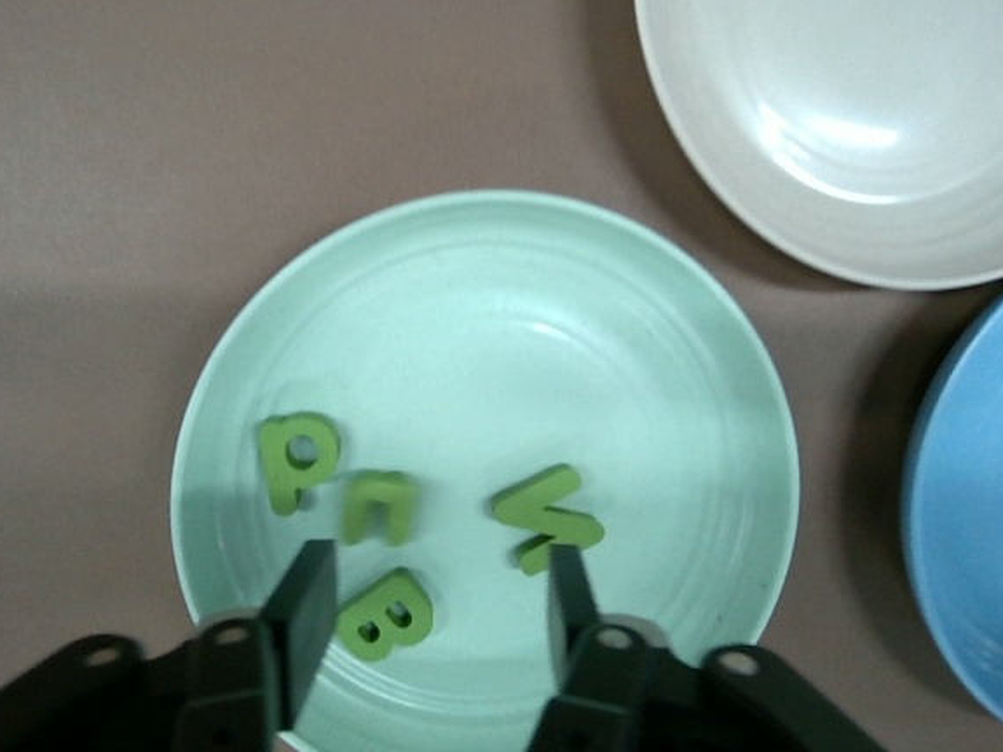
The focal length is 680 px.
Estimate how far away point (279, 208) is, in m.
0.22
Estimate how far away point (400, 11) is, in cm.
21.7
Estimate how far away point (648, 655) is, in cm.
11.5
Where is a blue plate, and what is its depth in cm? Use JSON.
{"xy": [972, 459], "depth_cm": 23.2}
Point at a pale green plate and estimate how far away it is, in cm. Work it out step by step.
Pixel: (484, 337)
Opposite edges: (186, 602), (755, 337)
Size in pixels = sqrt((755 - 186)**2 + (602 - 337)**2) = 628 px
Real size ~ 18.8 cm
Depth = focal length * real size / size in pixels = 680 * 18.8 / 628 = 20.4 cm
